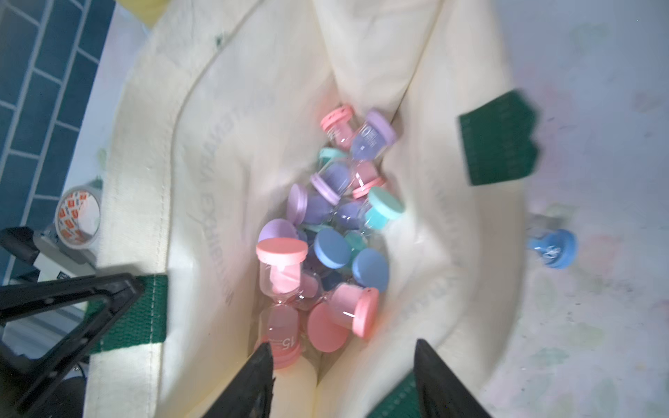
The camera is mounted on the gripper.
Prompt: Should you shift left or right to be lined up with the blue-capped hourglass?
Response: right

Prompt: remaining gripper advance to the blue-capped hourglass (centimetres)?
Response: 16.5 cm

